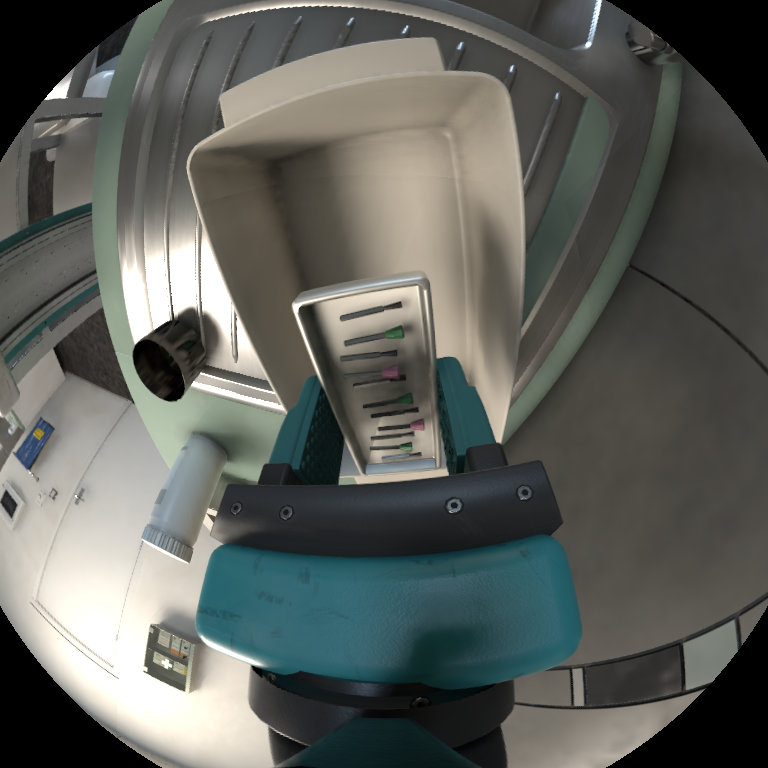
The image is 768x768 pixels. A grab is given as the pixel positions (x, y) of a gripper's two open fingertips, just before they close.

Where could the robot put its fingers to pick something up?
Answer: [[162, 315], [207, 377]]

